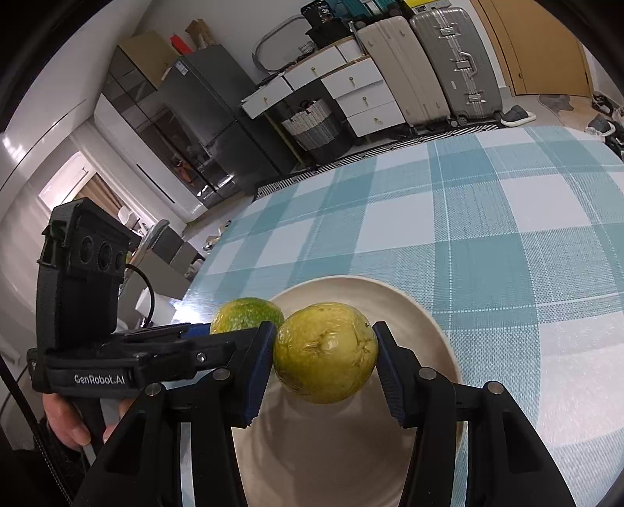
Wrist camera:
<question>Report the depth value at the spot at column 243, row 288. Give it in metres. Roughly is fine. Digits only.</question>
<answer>0.31</answer>
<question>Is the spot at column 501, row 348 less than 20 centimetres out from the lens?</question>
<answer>yes</answer>
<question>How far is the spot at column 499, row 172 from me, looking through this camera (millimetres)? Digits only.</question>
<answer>185</answer>
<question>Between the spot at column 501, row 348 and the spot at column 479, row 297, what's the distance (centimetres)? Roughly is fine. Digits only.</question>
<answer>4</answer>
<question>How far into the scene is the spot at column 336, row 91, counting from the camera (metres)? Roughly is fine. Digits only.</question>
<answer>1.20</answer>
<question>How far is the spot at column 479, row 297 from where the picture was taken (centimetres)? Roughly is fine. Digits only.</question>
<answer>14</answer>
